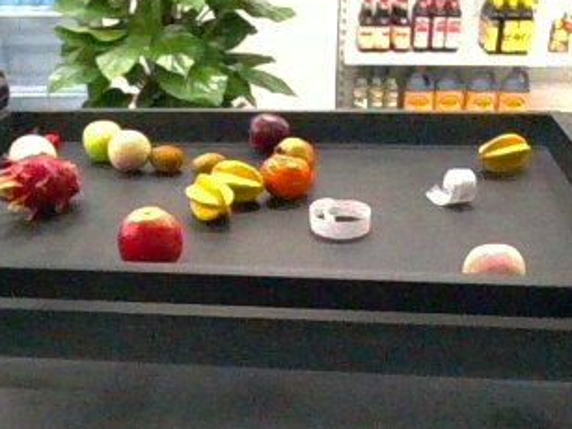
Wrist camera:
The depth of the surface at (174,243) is 42.8 inches.
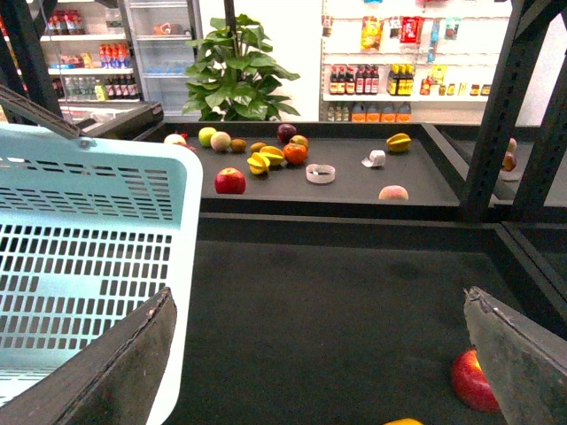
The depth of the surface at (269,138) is 62.4 inches.
